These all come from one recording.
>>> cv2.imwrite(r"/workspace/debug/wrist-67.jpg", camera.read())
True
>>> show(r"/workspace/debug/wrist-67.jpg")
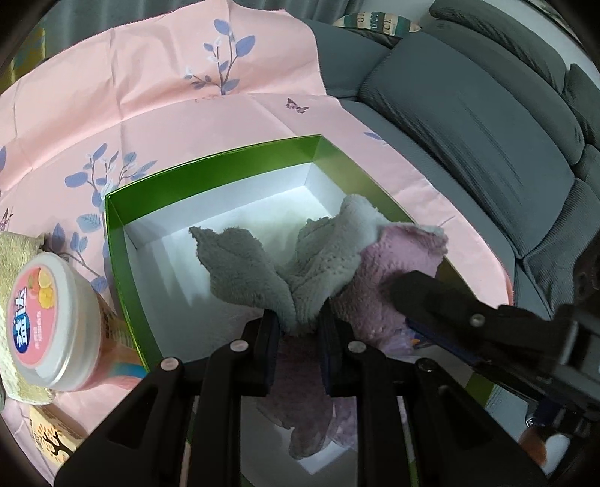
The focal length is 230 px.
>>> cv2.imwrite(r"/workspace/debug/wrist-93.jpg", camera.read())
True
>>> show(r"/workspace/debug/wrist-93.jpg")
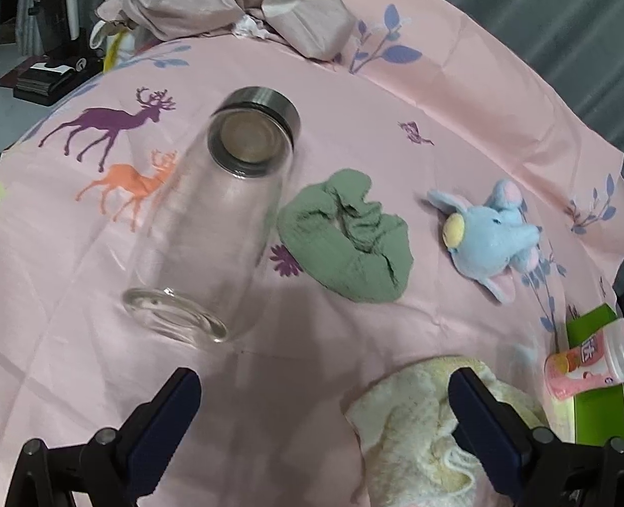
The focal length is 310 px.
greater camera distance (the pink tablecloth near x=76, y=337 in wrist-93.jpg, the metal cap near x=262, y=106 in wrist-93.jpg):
the metal cap
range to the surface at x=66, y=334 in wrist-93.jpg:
4.8 inches
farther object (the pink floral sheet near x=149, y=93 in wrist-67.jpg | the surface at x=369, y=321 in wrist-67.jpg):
the pink floral sheet near x=149, y=93 in wrist-67.jpg
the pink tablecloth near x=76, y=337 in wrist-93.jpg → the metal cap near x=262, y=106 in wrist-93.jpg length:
7.0 inches
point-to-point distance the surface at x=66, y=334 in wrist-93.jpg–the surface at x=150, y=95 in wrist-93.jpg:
8.7 inches
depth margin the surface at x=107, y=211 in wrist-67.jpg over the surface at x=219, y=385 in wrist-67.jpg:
2.2 inches
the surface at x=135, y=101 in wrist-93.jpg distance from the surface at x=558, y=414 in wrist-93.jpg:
20.9 inches
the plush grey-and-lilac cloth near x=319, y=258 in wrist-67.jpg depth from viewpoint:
4.3 inches
